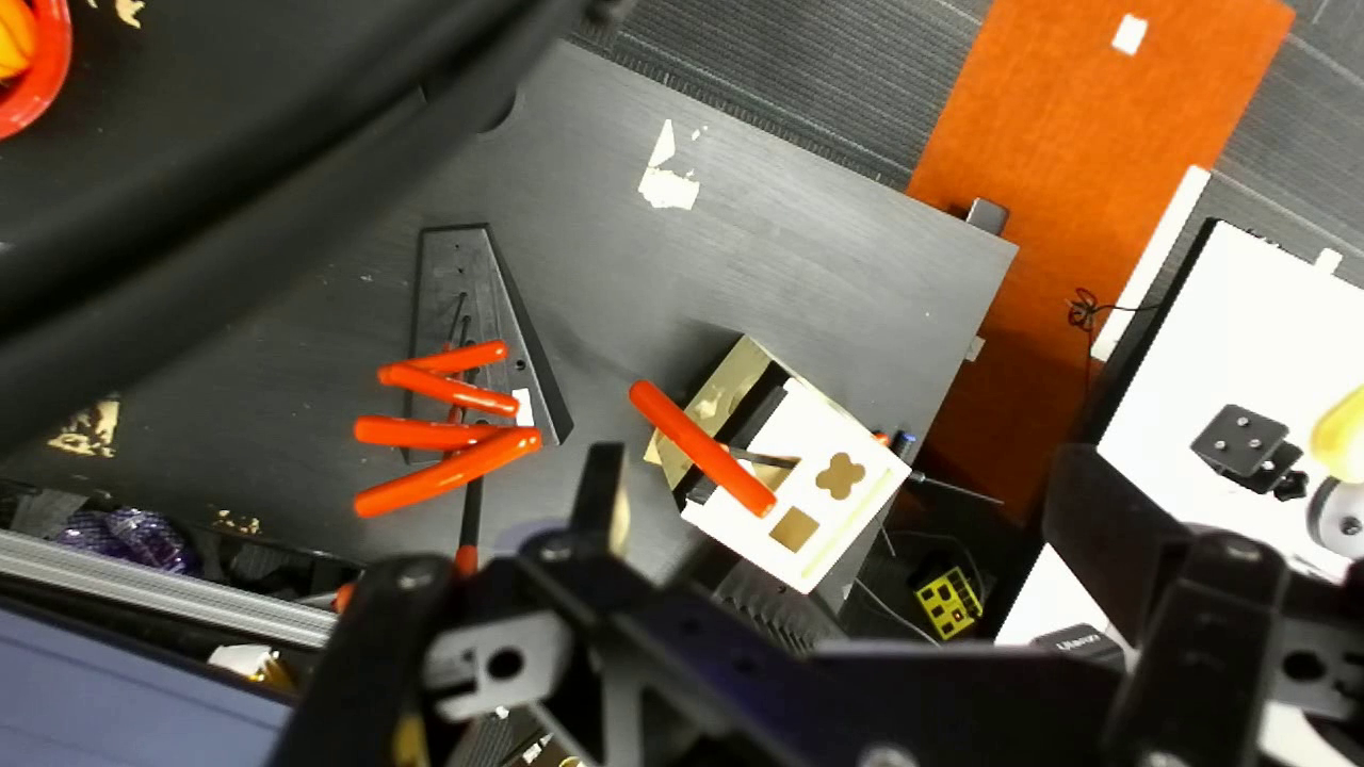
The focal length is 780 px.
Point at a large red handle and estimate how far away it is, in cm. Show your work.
Position in the image: (651, 401)
Opposite edges: (631, 386), (769, 510)
Span in the image = √((769 − 631)² + (510 − 386)²) = 186 px
Physical span ≈ 12.6 cm
Distance = focal length × physical span / span in the image = 780 × 12.6 / 186 = 52.8 cm
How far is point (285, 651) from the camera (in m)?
0.668
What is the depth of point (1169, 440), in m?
0.998
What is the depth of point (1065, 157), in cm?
162.1
